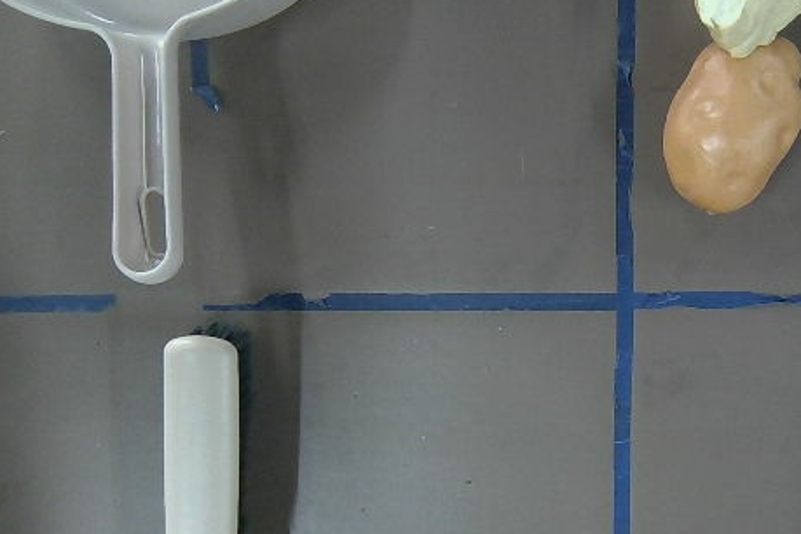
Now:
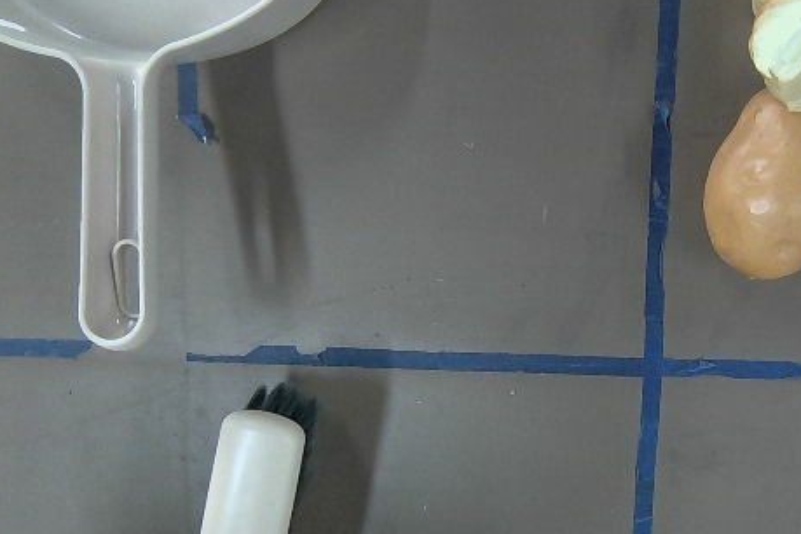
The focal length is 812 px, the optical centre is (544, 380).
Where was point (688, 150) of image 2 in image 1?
[648, 104]
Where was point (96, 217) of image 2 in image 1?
[125, 168]
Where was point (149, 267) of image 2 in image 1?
[173, 210]
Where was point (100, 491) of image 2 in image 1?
[125, 434]
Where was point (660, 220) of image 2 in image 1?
[626, 167]
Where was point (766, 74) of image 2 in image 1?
[710, 24]
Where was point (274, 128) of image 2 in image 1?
[278, 96]
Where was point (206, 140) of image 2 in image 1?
[218, 108]
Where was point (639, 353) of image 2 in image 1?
[612, 288]
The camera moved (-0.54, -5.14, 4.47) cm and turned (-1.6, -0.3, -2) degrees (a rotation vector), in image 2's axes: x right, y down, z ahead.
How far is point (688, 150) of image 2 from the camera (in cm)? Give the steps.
Match in image 1: (648, 104)
Lens distortion: small
Without the rotation = (648, 104) rotated by (1.6, 0.3, 2) degrees = (663, 82)
Parallax in y = 82 - 150 = -68 px
Pixels from centre = 82 - 380 = -298 px
Depth = (focal length × move down - pixels from centre × move ahead) / parallax = (812 × (-5.14) - (-298) × 4.47) / (-68) = (-4173.68 - (-1332.06)) / (-68) = -2841.62 / (-68) = 41.8 cm
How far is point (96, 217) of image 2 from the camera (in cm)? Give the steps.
Match in image 1: (125, 168)
Lens distortion: small
Without the rotation = (125, 168) rotated by (1.6, 0.3, 2) degrees = (135, 130)
Parallax in y = 130 - 217 = -87 px
Pixels from centre = 130 - 380 = -250 px
Depth = (focal length × move down - pixels from centre × move ahead) / parallax = (812 × (-5.14) - (-250) × 4.47) / (-87) = (-4173.68 - (-1117.5)) / (-87) = -3056.18 / (-87) = 35.1 cm
